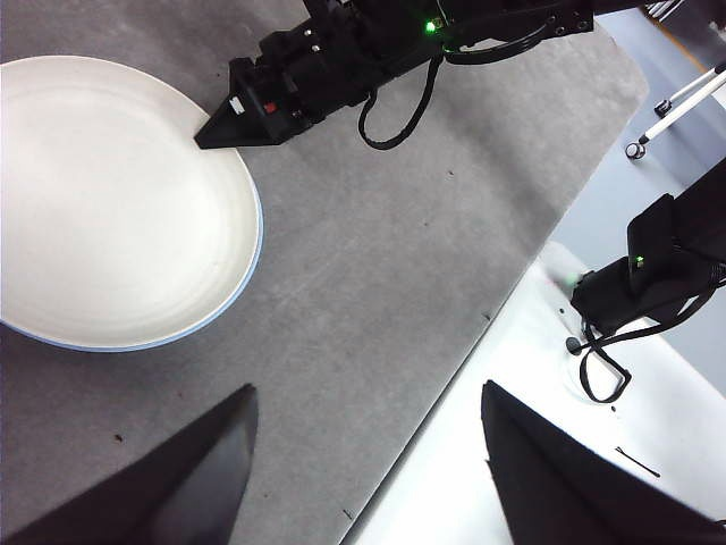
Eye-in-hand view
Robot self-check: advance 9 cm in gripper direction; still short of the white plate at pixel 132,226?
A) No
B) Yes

B

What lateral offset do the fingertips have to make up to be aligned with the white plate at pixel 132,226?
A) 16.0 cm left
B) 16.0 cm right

A

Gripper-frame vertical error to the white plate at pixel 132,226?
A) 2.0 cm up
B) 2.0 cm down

B

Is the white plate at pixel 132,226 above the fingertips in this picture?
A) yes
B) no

A

